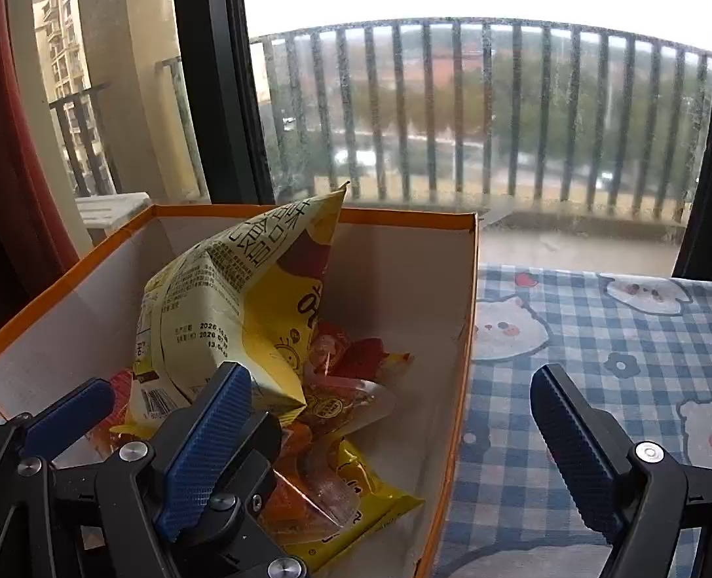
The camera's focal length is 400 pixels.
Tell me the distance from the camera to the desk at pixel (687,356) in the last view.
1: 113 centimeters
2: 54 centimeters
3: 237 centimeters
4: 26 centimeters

4: 26 centimeters

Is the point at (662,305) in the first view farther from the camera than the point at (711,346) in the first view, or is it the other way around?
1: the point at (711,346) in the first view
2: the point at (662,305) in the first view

2: the point at (662,305) in the first view

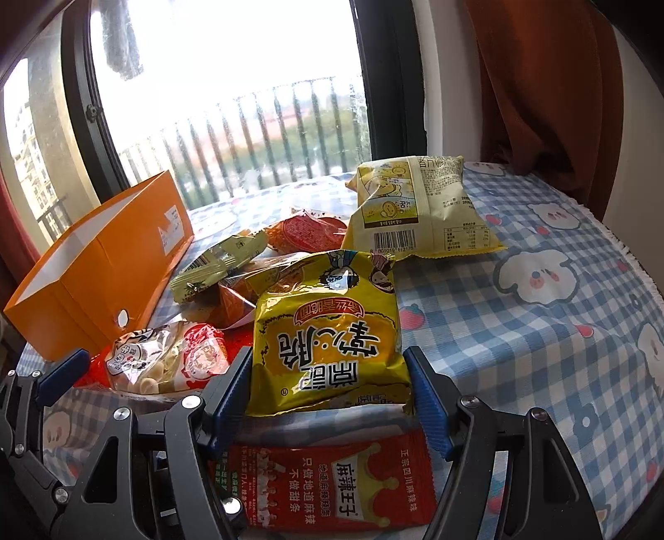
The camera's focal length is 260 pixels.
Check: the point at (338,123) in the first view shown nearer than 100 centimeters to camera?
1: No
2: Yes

2: Yes

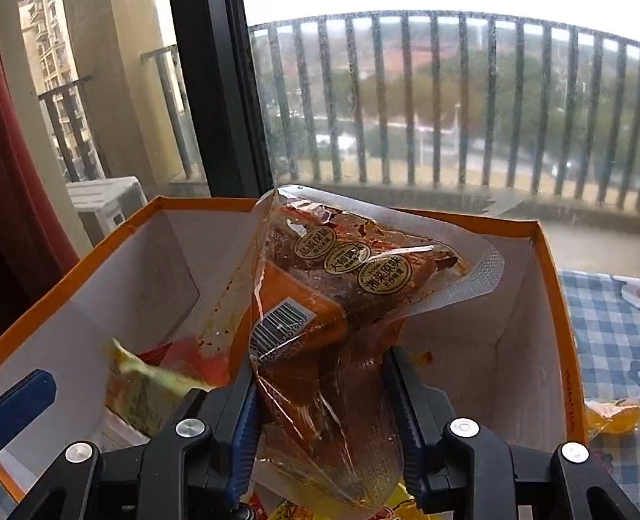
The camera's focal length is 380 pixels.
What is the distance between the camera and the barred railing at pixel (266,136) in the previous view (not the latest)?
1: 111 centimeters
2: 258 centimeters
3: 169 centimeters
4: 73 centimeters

3: 169 centimeters

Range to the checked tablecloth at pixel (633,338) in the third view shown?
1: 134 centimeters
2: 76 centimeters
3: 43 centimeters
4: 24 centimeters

4: 24 centimeters

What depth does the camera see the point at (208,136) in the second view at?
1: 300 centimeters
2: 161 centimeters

2: 161 centimeters

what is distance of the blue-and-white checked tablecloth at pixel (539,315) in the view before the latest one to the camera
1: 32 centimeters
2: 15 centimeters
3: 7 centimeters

2: 15 centimeters

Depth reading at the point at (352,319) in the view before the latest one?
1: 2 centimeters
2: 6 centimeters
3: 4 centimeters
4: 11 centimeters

4: 11 centimeters

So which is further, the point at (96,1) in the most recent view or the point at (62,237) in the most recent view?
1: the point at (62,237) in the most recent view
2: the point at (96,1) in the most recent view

2: the point at (96,1) in the most recent view

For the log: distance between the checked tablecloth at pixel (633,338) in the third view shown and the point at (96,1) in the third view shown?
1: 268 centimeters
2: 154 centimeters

1: 268 centimeters

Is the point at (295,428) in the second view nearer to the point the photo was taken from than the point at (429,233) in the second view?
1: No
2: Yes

2: Yes

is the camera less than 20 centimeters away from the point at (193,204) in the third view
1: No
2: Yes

1: No

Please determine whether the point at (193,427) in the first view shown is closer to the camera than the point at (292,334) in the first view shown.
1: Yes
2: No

1: Yes

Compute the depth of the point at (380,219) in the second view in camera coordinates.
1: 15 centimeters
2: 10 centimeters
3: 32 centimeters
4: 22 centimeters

4: 22 centimeters

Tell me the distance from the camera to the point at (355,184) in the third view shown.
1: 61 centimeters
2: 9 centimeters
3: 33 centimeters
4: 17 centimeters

1: 61 centimeters

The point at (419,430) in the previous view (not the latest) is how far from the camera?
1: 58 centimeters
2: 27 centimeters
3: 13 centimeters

3: 13 centimeters

